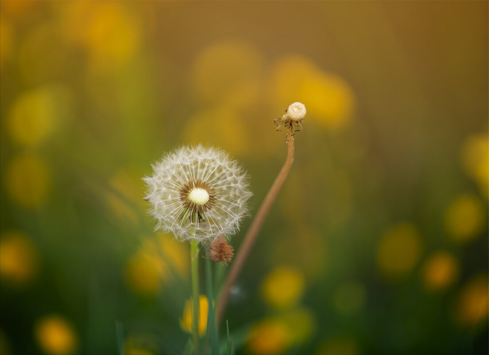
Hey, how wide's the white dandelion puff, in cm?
4 centimetres
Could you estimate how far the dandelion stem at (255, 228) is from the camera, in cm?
20 centimetres
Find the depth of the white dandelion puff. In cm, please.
19 centimetres
